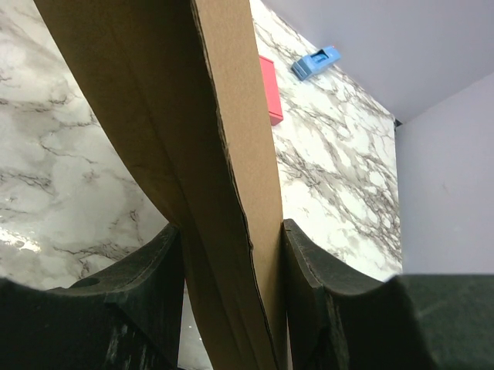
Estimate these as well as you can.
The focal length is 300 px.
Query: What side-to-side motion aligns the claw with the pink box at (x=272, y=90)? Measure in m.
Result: right: 0.048
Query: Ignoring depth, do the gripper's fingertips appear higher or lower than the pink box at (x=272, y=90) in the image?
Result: lower
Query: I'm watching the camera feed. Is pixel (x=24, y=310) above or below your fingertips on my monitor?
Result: below
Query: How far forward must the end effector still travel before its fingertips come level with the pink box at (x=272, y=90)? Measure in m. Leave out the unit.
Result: 0.378
